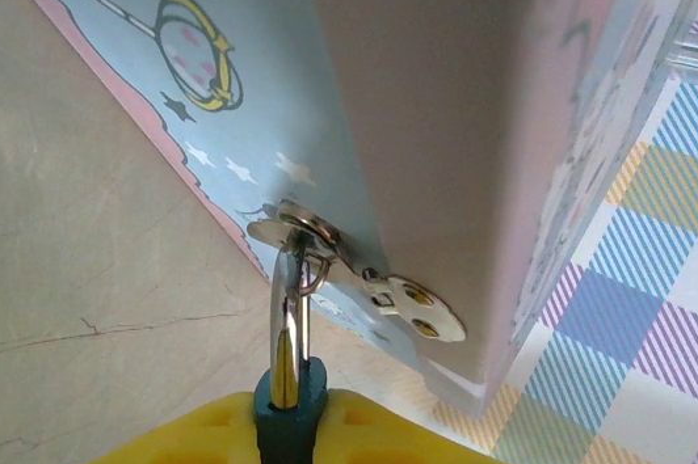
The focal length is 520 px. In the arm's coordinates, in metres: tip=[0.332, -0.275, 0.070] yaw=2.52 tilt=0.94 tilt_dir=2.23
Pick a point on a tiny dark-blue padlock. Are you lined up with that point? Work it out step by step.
Tiny dark-blue padlock: at (308, 383)
Spot straight below the gripper: (110, 300)
Offset right in the picture ≈ 0.001 m
Offset up in the picture ≈ 0.013 m, ignoring height (the point only appears below the landing spot because of the viewpoint)
Picture right, in the arm's axes = (cos(yaw), sin(yaw)) = (cos(2.52), sin(2.52)) = (-0.813, 0.582)
Picture up, in the arm's axes = (-sin(yaw), cos(yaw)) = (-0.582, -0.813)
Move = offset right × picture right + offset up × picture up = 0.001 × (-0.813, 0.582) + 0.013 × (-0.582, -0.813) = (-0.008, -0.010) m
Target = tip + move = (0.332, -0.275) + (-0.008, -0.010) = (0.324, -0.285) m
Length of the move = √((-0.008)² + (-0.010)²) = 0.013 m
Lined up (within 0.02 m)? 0.013 < 0.02, so yes
